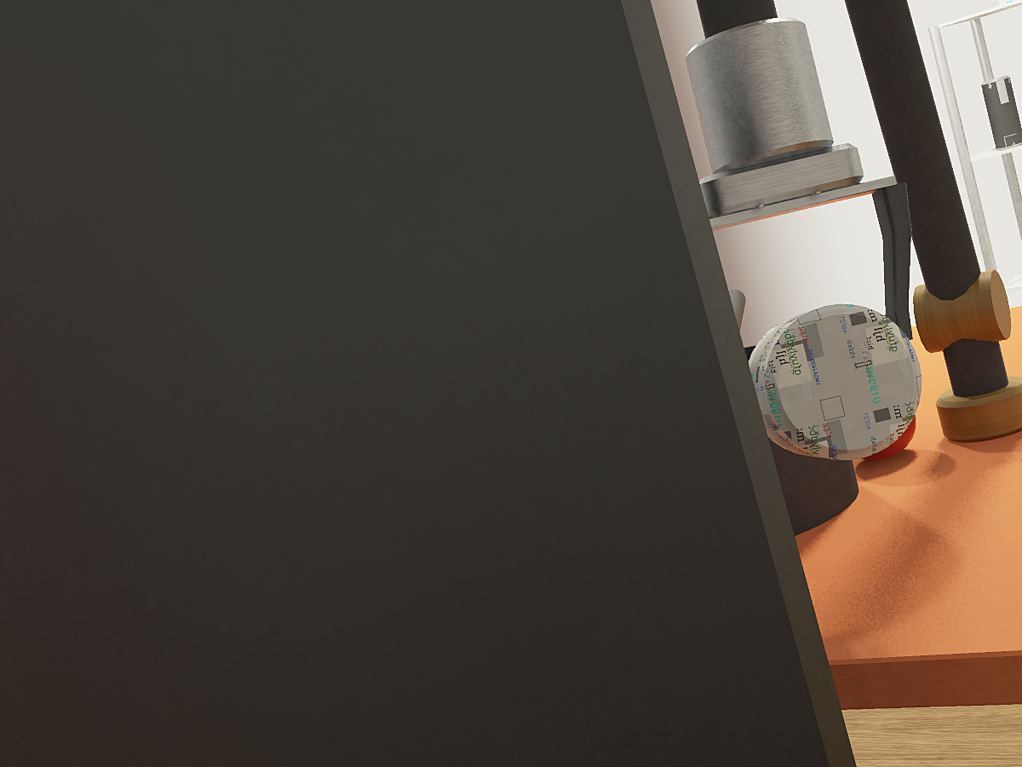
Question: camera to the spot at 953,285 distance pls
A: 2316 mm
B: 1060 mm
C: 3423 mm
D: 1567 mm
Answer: B: 1060 mm

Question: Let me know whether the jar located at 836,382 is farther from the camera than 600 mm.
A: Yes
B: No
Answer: A: Yes

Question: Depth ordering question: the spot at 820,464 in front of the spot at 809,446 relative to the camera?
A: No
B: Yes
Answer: A: No

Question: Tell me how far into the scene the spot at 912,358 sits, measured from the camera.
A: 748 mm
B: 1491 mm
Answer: A: 748 mm

